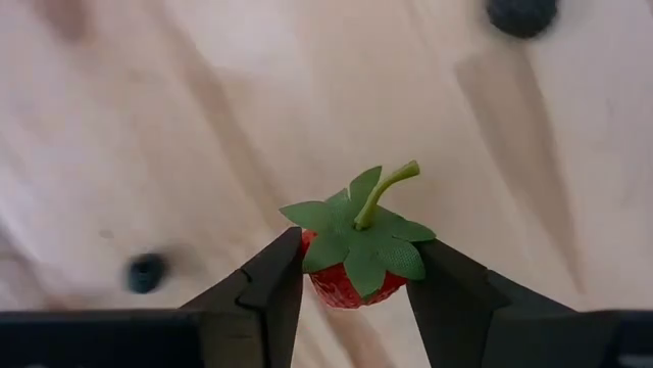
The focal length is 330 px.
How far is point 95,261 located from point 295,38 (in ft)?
0.38

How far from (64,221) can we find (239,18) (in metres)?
0.10

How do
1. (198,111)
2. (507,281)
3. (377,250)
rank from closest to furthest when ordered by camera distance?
(507,281), (377,250), (198,111)

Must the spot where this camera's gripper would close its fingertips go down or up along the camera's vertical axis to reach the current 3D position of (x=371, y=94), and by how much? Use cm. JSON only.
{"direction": "up", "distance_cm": 5.5}

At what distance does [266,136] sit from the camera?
128mm

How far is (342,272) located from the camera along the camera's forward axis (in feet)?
0.29

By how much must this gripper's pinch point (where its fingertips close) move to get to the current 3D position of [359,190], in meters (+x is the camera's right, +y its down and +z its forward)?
(0.000, -0.018, 0.001)

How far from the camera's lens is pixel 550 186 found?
0.452 feet

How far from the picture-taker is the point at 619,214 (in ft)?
0.46

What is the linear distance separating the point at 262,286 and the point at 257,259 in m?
0.01

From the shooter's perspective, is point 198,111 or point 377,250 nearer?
point 377,250

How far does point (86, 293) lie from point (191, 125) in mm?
80

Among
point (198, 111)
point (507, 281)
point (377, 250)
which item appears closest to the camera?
point (507, 281)

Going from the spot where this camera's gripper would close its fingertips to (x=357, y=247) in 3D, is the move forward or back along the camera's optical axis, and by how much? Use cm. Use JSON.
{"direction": "back", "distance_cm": 1.7}

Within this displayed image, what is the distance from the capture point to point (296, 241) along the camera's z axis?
0.09 meters

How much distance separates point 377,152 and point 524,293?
0.255ft

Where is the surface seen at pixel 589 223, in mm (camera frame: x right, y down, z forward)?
(113, 16, 141)

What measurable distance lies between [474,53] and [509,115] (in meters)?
0.03

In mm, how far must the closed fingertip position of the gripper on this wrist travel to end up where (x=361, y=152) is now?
39

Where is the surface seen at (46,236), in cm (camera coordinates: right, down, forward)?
(-11.0, 1.9, 12.7)

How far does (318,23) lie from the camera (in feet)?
0.41

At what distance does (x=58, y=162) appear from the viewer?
0.407 feet

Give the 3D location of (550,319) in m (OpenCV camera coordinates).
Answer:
(0.031, 0.019, 0.046)

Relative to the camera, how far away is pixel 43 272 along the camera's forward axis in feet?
0.42

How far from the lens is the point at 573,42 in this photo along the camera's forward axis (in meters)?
0.13

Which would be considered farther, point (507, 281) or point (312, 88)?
point (312, 88)

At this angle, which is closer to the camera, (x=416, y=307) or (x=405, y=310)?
(x=416, y=307)
